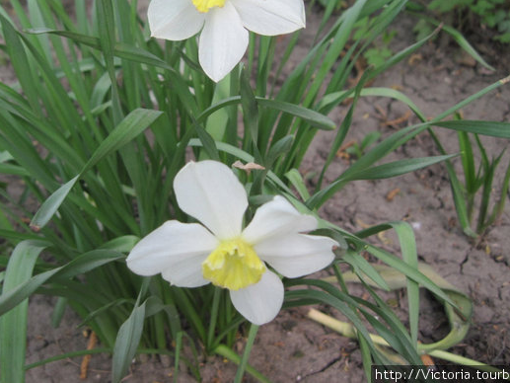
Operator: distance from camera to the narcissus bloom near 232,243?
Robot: 28.4 centimetres.
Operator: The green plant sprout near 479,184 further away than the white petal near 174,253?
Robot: Yes.
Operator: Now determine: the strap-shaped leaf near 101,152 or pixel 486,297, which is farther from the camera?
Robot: Pixel 486,297.
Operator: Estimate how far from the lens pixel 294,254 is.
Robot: 28.2 centimetres.
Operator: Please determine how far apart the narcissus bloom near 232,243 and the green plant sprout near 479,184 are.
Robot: 17.4 centimetres.
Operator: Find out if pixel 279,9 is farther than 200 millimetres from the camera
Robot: Yes.
